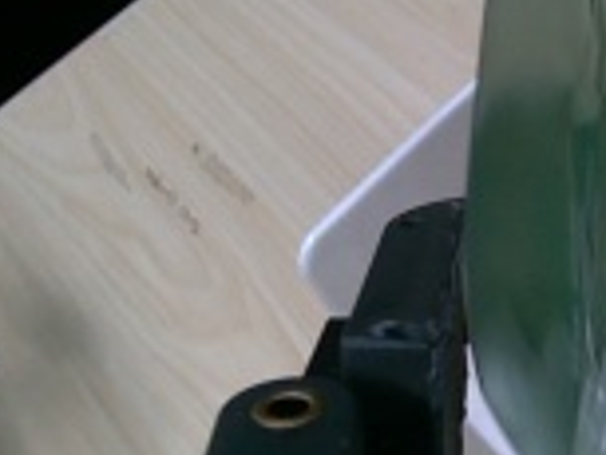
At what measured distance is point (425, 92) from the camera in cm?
38.2

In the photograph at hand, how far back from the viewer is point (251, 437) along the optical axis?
0.068 meters

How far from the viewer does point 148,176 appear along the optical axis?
427 millimetres

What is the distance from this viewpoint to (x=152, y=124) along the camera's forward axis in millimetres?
443

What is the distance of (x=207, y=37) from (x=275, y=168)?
0.326 feet

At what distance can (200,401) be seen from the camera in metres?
0.356

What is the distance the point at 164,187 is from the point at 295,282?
91mm

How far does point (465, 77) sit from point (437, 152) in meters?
0.126

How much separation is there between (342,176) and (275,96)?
6.3cm

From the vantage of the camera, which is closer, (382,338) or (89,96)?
(382,338)

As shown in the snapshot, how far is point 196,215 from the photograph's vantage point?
1.323 ft

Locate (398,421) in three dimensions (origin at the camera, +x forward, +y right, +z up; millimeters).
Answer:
(74, 8, -17)

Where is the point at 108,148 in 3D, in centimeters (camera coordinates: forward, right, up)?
(44.7, -9.0, 3.9)

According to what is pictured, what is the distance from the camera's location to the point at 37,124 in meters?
0.477

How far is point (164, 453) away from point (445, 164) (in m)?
0.166

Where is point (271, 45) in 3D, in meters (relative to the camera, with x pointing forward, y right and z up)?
(0.436, -0.014, 0.090)

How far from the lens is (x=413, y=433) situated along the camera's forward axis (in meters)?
0.074

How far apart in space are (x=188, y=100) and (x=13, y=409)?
0.519 ft

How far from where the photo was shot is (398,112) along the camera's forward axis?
0.383 m
